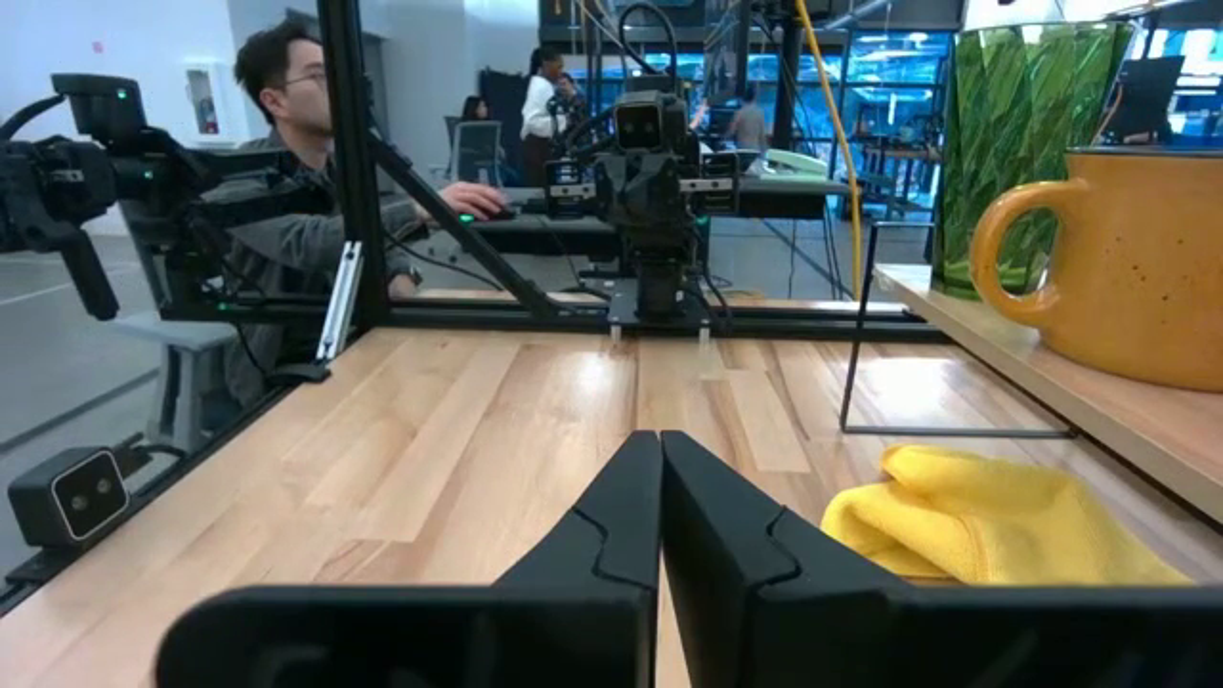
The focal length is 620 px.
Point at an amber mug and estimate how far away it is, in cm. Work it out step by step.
Pixel: (1122, 312)
Endpoints: (1096, 150), (1096, 367)
Size in the image = 367 - 150 = 217 px
Actual size: about 9.6 cm
Depth = focal length * actual size / size in the image = 620 * 9.6 / 217 = 27.4 cm
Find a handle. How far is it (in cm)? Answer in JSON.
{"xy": [1046, 193], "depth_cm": 28.0}
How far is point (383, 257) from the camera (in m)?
0.755
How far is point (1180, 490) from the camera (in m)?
0.205
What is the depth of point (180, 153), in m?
0.738
